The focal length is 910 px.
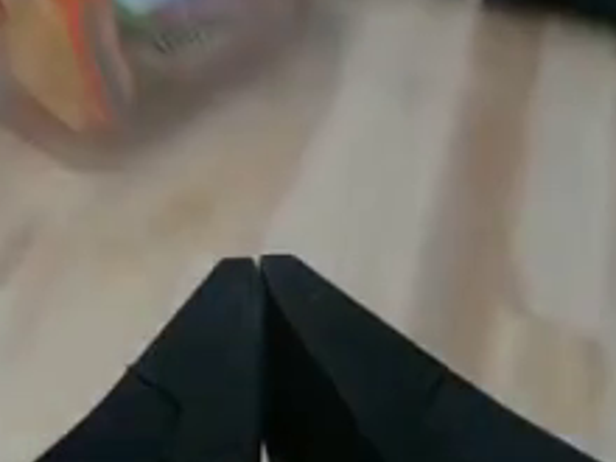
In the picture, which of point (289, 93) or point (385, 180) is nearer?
point (385, 180)

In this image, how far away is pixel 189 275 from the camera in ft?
1.331

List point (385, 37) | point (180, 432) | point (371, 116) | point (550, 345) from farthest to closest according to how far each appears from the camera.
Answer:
point (385, 37) > point (371, 116) > point (550, 345) > point (180, 432)

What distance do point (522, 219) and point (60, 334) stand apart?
23.2cm

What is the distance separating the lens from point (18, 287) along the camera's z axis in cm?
38.6

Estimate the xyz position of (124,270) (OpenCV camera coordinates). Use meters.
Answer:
(-0.083, 0.017, 0.403)

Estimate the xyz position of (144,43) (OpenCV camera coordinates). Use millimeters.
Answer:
(-80, -92, 432)

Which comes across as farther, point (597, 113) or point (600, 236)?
point (597, 113)

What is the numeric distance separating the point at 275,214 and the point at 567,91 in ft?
0.714

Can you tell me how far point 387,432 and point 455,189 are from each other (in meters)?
0.416

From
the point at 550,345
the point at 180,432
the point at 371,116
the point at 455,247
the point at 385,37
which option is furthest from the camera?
the point at 385,37

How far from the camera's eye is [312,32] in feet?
1.813

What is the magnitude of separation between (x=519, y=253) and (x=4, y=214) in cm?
24.4

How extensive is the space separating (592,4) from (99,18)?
1.181ft

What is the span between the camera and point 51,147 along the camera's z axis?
17.94 inches

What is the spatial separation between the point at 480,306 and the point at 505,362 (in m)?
0.031

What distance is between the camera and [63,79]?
425 mm

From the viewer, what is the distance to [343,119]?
507 millimetres

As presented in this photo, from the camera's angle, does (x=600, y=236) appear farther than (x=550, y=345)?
Yes

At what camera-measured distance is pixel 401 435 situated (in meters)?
0.067

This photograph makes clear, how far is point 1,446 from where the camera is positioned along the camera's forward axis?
13.00 inches

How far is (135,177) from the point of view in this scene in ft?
1.468

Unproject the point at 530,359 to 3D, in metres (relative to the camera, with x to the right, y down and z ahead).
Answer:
(0.091, 0.053, 0.401)
